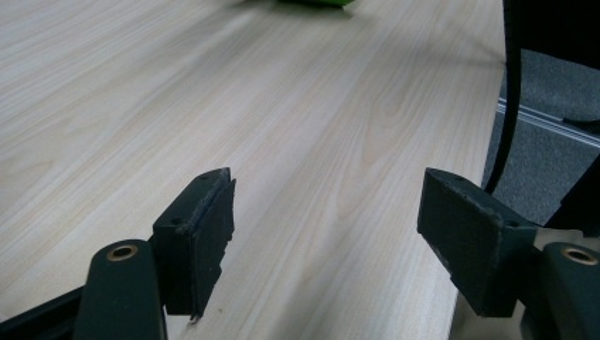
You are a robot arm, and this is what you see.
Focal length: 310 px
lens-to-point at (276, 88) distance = 23.6 centimetres
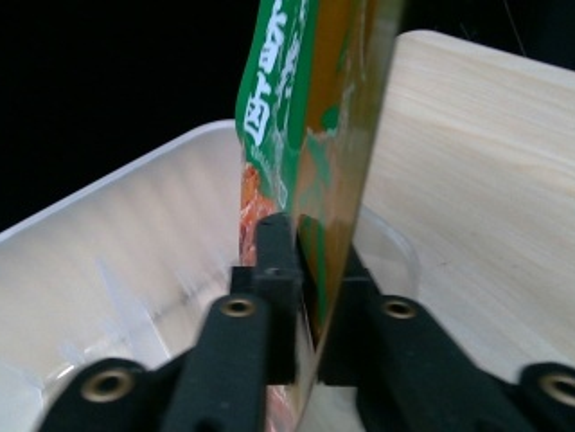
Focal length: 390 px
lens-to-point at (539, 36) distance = 106.4 centimetres
